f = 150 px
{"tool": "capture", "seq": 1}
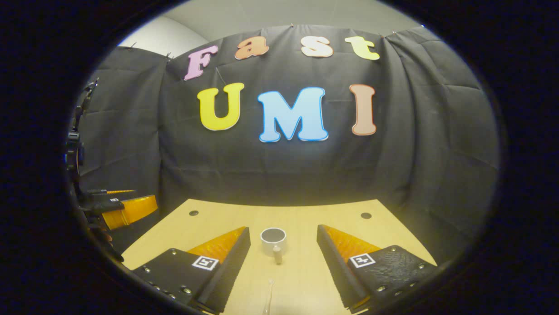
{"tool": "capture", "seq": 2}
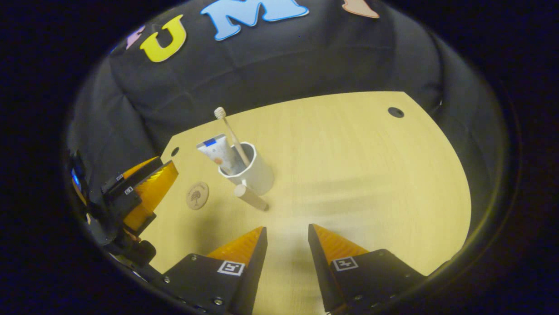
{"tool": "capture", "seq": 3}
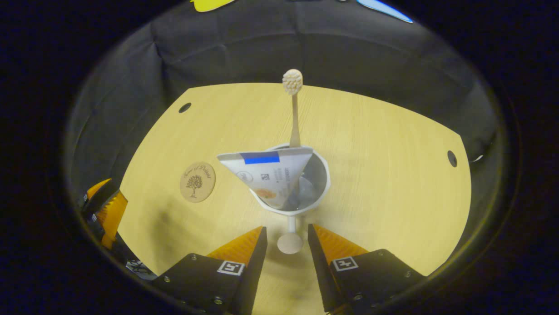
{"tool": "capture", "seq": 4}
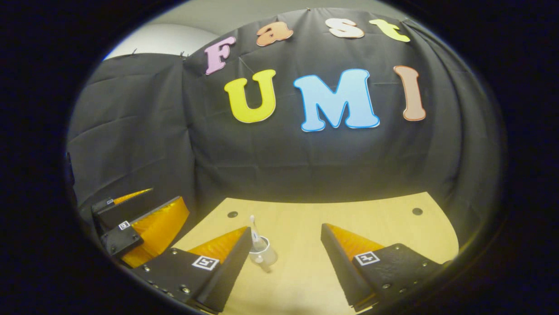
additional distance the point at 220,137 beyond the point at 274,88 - 6.9in
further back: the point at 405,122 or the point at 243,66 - the point at 243,66
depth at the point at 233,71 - 29.6in
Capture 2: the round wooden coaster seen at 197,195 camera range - 14.1in
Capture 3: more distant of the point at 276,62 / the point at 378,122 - the point at 276,62
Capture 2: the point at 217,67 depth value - 17.4in
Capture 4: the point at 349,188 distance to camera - 24.4in
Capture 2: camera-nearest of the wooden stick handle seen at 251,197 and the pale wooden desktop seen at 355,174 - the wooden stick handle
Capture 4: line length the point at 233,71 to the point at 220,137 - 19.8in
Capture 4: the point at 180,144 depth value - 35.8in
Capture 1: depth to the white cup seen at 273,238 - 16.8in
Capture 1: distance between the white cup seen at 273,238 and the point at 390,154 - 32.4in
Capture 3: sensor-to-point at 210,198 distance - 9.7in
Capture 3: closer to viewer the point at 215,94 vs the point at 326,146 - the point at 326,146
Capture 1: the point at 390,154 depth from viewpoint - 27.5in
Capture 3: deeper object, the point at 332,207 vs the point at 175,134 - the point at 175,134
